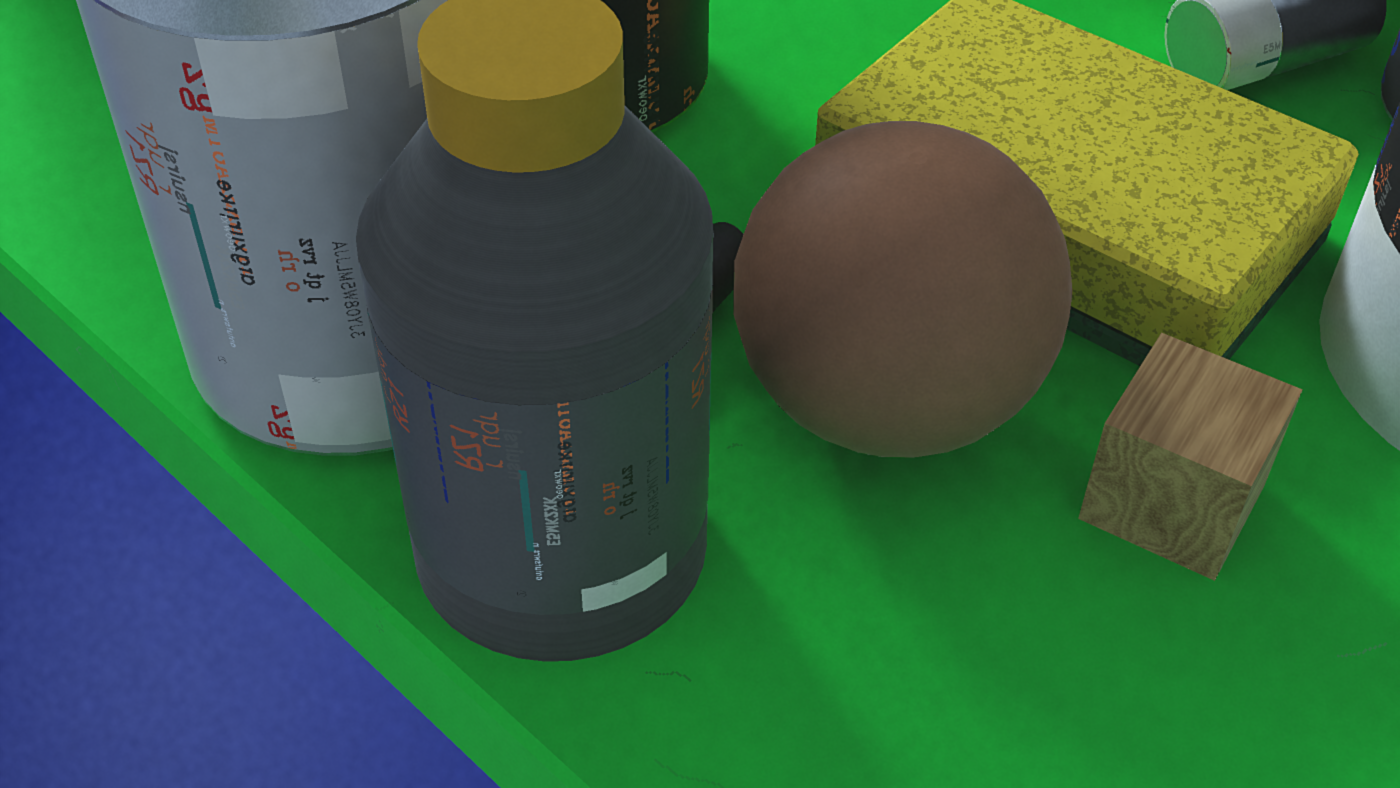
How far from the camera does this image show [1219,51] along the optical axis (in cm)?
41.9

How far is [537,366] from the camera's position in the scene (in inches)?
10.06

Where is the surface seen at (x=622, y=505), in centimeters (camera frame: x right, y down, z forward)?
(-1.3, 1.9, 28.5)

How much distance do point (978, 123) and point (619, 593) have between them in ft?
0.480

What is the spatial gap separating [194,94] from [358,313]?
0.177 feet

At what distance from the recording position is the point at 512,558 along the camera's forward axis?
29.1 centimetres

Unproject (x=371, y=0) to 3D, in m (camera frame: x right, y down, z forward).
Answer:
(-0.053, -0.064, 0.272)

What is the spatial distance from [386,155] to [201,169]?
0.032 m

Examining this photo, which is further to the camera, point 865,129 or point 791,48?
point 791,48

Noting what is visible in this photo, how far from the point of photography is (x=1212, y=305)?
34.3cm

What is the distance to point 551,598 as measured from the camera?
0.980 ft

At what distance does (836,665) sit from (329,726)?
96.1 cm

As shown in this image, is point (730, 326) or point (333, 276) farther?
point (730, 326)

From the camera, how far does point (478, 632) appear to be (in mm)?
313

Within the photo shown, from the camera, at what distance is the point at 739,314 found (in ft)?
1.077

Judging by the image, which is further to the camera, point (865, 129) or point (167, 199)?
point (865, 129)

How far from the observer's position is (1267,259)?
35.2 centimetres

